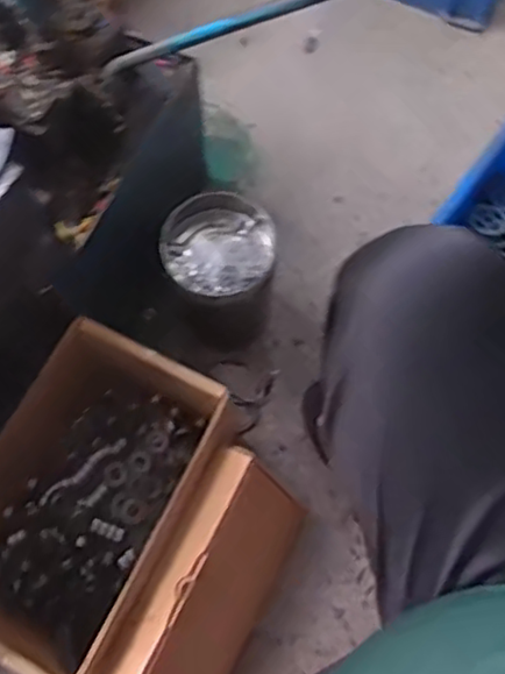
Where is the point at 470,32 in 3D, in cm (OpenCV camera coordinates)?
(35.5, -49.6, 114.8)

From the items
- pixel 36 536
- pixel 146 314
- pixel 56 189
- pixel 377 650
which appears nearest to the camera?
pixel 377 650

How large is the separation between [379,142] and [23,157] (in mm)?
622

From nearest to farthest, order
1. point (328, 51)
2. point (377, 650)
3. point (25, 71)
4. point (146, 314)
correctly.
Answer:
point (377, 650) → point (25, 71) → point (146, 314) → point (328, 51)

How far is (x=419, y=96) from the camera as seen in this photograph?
1161mm

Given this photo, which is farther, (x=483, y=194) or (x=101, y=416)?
(x=483, y=194)

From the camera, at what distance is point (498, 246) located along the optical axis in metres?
1.00

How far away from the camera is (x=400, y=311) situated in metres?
0.47

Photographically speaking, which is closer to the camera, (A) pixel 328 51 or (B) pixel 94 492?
(B) pixel 94 492

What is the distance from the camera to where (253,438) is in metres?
0.95

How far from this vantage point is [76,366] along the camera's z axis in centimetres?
89.9

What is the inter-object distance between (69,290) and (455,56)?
725 millimetres

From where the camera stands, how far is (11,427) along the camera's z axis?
0.86 metres

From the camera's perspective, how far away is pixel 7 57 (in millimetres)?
681

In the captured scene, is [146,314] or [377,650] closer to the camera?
[377,650]

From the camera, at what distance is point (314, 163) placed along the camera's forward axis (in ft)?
3.72

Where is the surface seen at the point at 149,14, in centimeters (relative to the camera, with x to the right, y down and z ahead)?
(-17.4, -54.6, 117.4)

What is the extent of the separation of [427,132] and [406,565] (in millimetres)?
842

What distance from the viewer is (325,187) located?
1090 millimetres

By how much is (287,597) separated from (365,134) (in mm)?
698

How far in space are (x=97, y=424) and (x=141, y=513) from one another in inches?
4.78

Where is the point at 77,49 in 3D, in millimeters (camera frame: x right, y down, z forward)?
(-172, -282, 682)

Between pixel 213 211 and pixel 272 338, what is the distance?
205 mm
